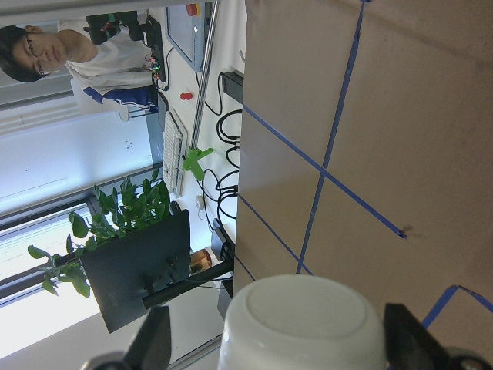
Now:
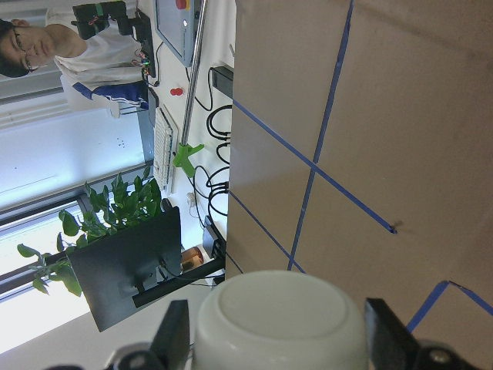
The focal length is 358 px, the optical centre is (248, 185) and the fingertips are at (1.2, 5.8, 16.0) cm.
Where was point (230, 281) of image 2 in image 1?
[254, 285]
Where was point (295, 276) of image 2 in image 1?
[316, 280]
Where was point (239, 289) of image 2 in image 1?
[264, 292]
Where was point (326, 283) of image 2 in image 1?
[344, 287]
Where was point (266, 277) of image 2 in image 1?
[289, 281]
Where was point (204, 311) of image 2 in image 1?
[233, 312]
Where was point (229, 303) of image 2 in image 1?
[255, 304]
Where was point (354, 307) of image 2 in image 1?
[372, 309]
